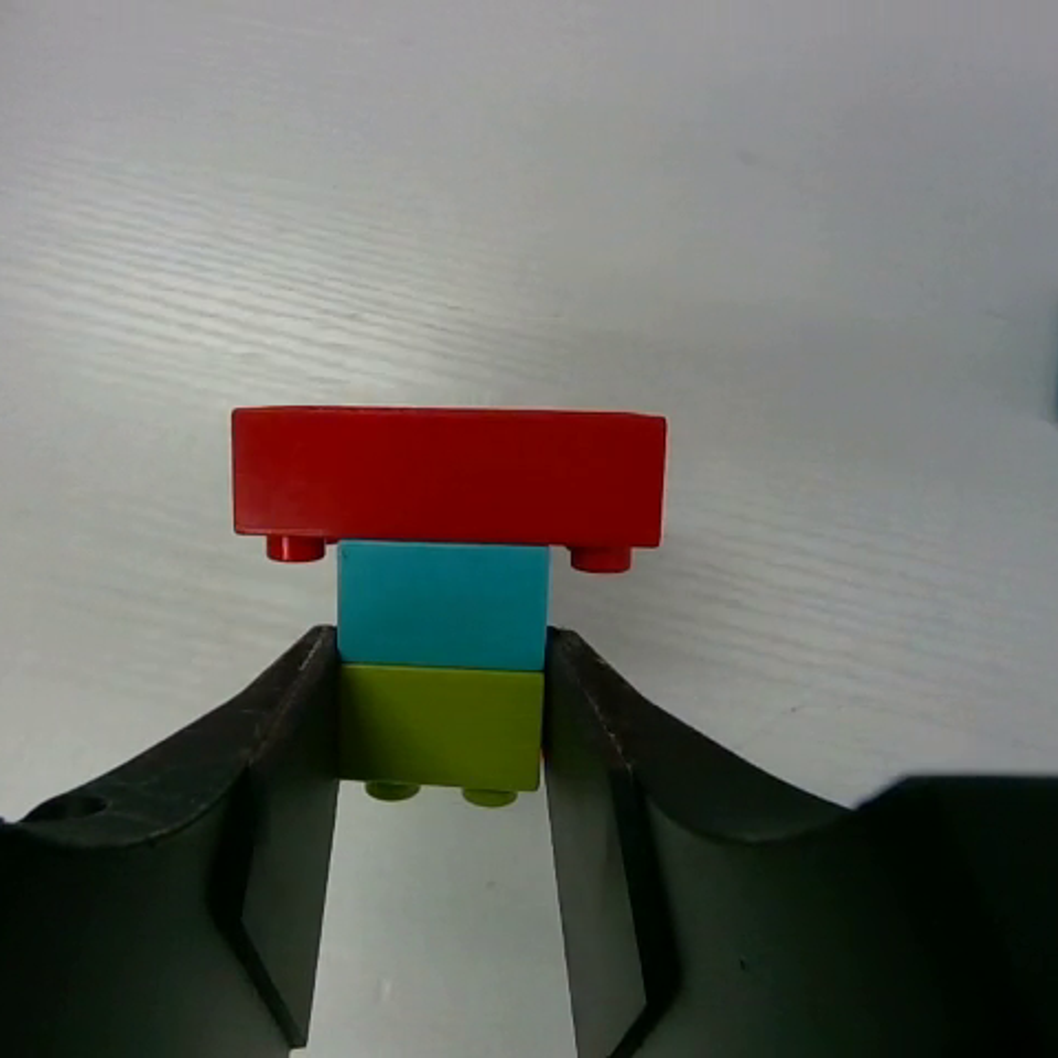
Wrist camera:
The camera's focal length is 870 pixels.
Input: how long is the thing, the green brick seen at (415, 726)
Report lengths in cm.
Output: About 3.0 centimetres
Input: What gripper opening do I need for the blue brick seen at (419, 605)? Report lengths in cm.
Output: About 1.8 centimetres
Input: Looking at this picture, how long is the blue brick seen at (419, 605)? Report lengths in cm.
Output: About 3.0 centimetres
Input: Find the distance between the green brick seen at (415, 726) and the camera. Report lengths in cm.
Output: About 12.9 centimetres
